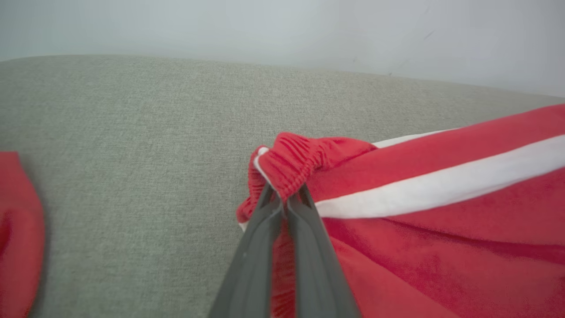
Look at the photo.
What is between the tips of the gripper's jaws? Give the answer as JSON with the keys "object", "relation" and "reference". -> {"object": "bunched-up ribbed edge of a garment", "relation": "between", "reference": "gripper jaw tips"}
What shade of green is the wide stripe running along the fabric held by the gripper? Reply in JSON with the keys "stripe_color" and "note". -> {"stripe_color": "white", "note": "The wide stripe is not green."}
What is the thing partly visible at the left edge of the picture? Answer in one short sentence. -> It is a piece of red fabric.
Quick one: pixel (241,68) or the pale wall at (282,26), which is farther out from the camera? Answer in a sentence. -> Of the pale wall at (282,26) and pixel (241,68), the more remote from the camera is the pale wall at (282,26).
